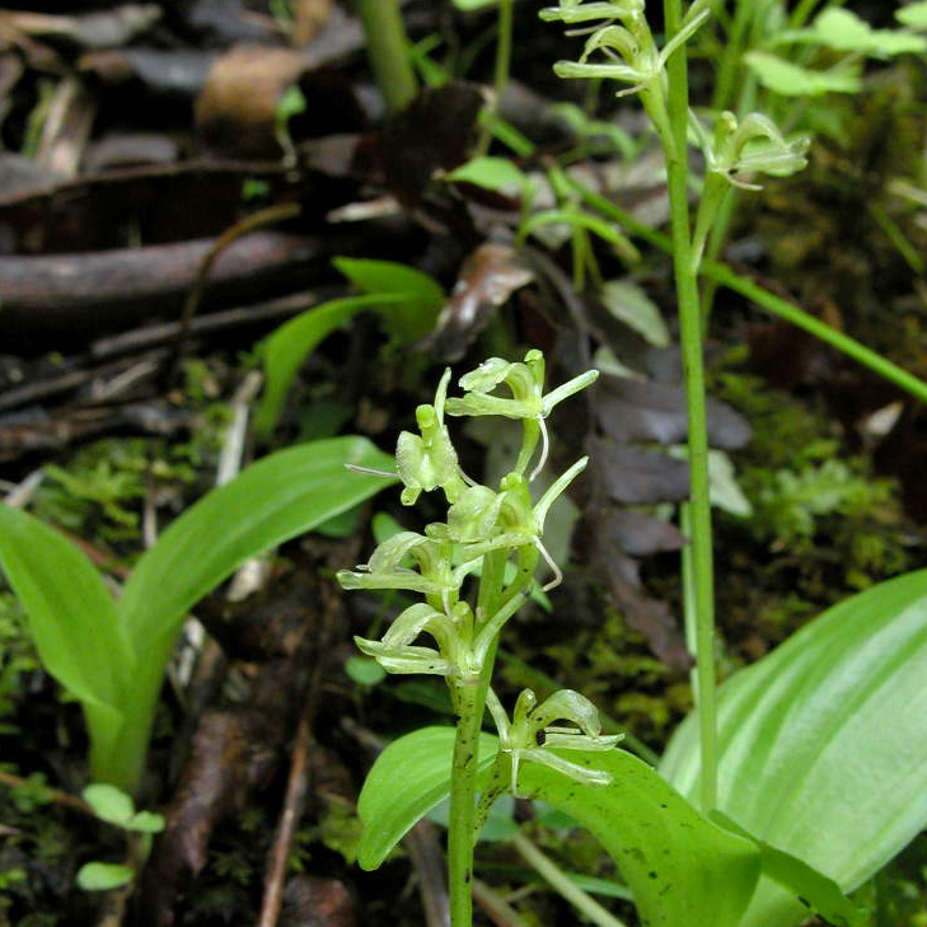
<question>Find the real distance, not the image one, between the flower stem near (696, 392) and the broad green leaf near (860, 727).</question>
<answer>~1.9 in</answer>
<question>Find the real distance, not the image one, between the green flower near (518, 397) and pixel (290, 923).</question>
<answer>~4.1 in</answer>
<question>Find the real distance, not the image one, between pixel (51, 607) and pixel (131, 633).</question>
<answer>~0.5 in</answer>
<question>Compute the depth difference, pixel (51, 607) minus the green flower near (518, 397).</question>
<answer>~3.0 in</answer>
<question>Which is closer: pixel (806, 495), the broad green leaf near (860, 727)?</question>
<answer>The broad green leaf near (860, 727)</answer>
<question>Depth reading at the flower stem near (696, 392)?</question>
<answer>~8.8 in</answer>
